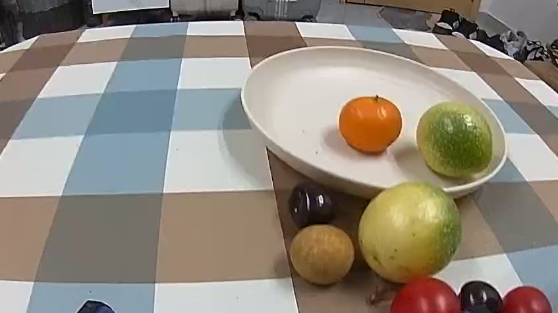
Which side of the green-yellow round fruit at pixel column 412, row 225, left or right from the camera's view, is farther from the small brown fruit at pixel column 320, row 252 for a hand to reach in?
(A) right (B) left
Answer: A
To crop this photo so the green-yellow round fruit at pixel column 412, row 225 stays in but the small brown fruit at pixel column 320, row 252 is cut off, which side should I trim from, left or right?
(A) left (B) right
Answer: A
